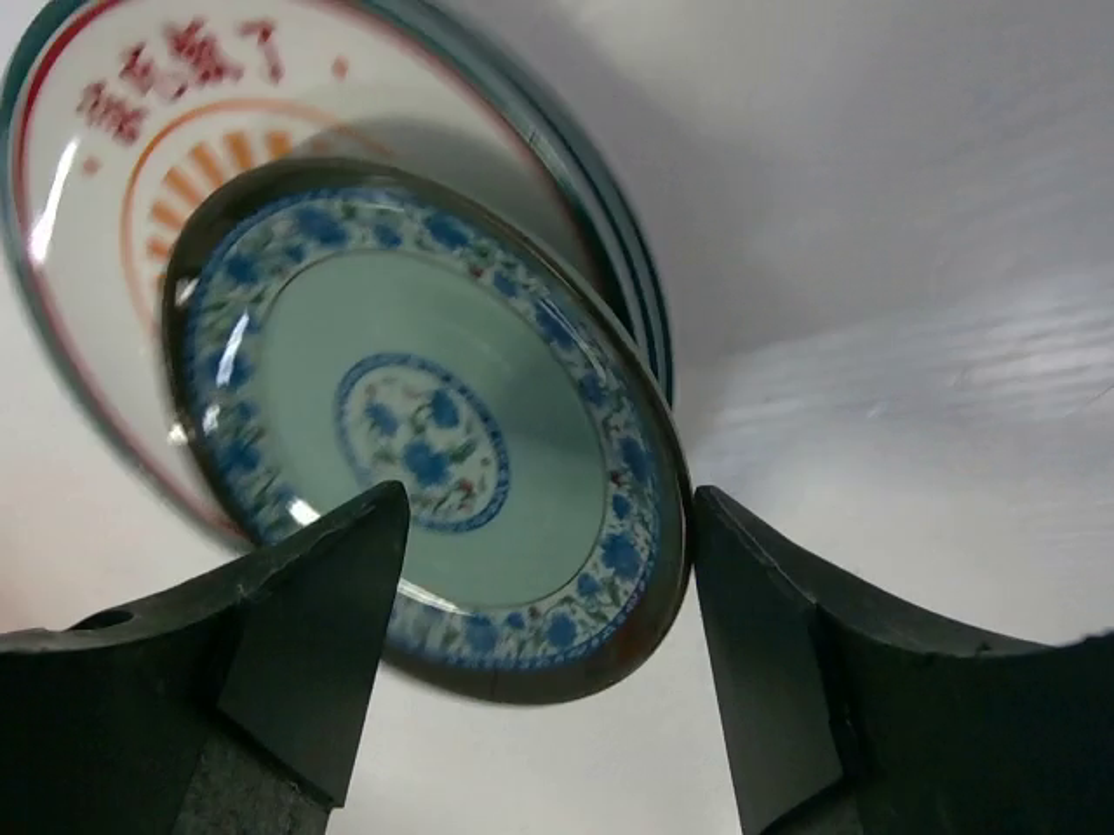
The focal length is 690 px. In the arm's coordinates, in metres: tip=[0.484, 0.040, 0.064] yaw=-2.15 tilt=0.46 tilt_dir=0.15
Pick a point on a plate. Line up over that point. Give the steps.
Plate: pixel (369, 331)
Going straight down, the gripper lands at: (560, 476)
Error right in the picture ≈ -0.050 m
Error up in the picture ≈ 0.026 m
Picture right, in the arm's axes = (cos(yaw), sin(yaw)) = (cos(-2.15), sin(-2.15)) = (-0.547, -0.837)
Picture up, in the arm's axes = (-sin(yaw), cos(yaw)) = (0.837, -0.547)
Move = error right × picture right + error up × picture up = -0.050 × (-0.547, -0.837) + 0.026 × (0.837, -0.547) = (0.049, 0.028) m
Goal = tip + move = (0.484, 0.040) + (0.049, 0.028) = (0.533, 0.068) m
Length of the move = √(0.049² + 0.028²) = 0.056 m
Lined up already (within 0.02 m)? 0.056 ≥ 0.02, so no
